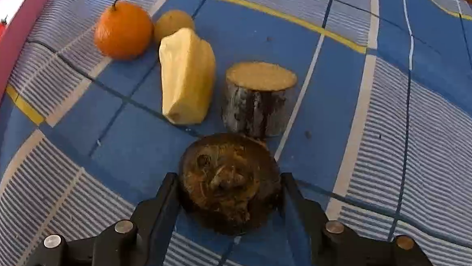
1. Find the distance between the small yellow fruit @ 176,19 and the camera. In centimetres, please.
approx. 15.3 cm
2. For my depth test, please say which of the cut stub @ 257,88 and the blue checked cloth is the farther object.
the blue checked cloth
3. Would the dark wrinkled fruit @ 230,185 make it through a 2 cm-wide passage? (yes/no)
no
